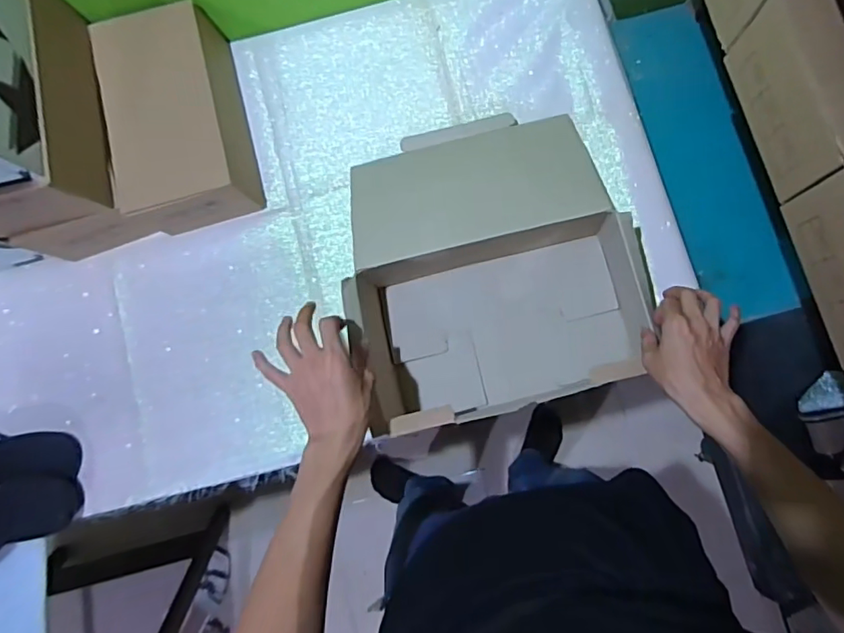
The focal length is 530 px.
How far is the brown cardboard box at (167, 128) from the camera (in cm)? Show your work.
Endpoints: (145, 10), (195, 227)
Physical span ≈ 29.9 cm
Span in pixels = √((195 − 145)² + (227 − 10)²) = 223 px
Depth = focal length × physical span ÷ span in pixels = 530 × 29.9 ÷ 223 = 71.1 cm
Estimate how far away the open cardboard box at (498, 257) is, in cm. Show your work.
Endpoints: (343, 302), (639, 233)
Physical span ≈ 39.4 cm
Span in pixels = √((639 − 343)² + (302 − 233)²) = 304 px
Depth = focal length × physical span ÷ span in pixels = 530 × 39.4 ÷ 304 = 68.7 cm
